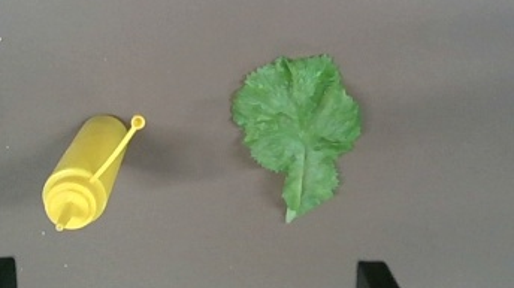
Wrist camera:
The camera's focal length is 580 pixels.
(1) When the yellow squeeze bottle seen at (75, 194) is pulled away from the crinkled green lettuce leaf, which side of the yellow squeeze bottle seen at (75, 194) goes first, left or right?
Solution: left
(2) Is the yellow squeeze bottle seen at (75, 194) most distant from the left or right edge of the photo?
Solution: right
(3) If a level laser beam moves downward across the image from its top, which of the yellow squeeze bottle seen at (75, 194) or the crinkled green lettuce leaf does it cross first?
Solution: the crinkled green lettuce leaf
